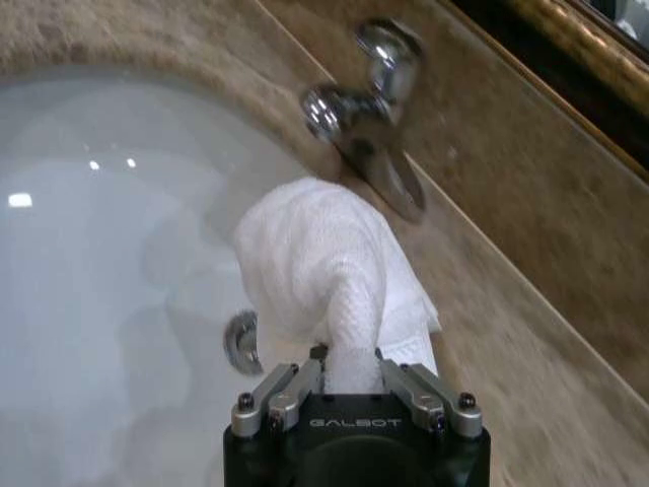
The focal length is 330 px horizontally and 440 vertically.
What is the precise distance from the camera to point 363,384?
15.7 cm

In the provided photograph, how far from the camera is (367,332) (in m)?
0.17
